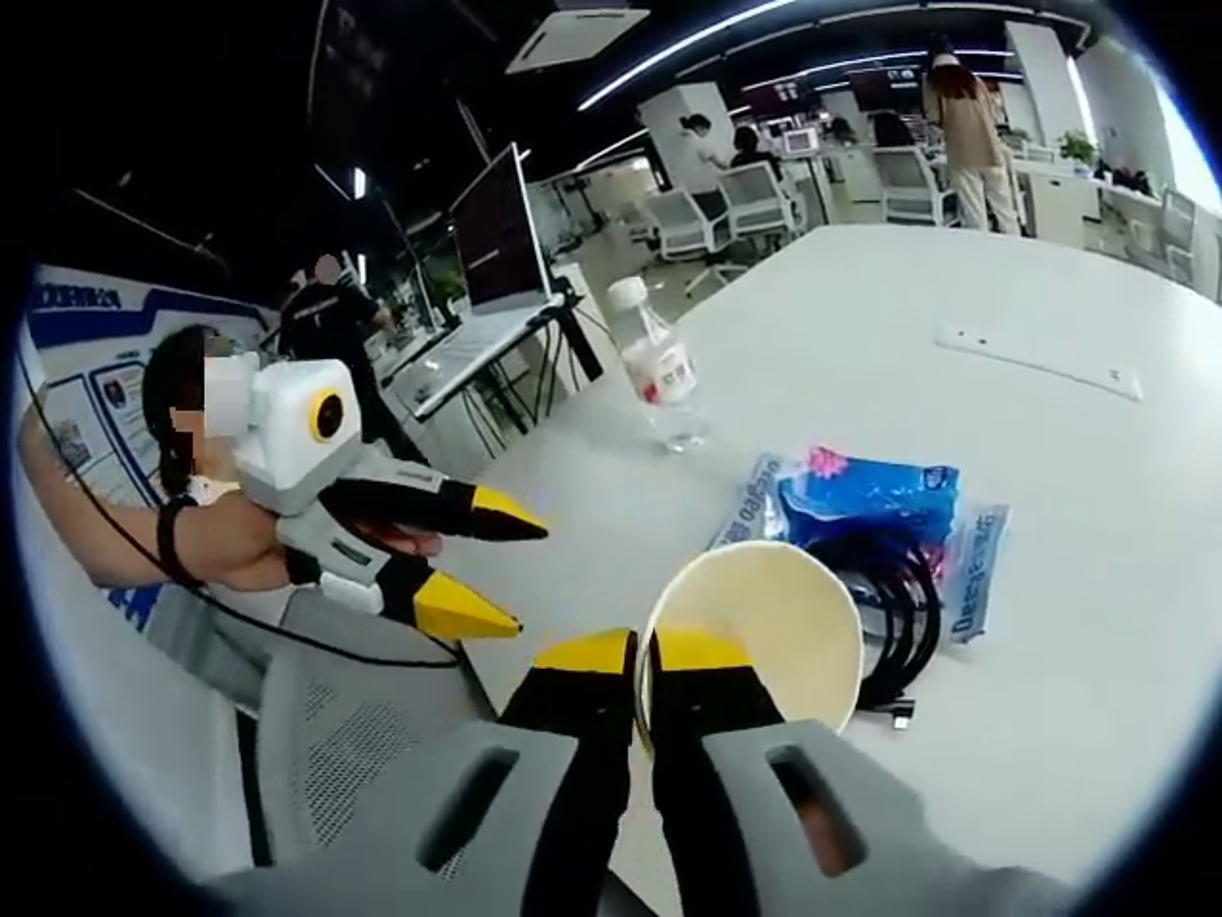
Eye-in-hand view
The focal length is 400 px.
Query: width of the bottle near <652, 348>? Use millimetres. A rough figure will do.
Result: 56 millimetres
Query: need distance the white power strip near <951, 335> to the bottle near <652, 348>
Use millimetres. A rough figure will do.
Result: 378 millimetres
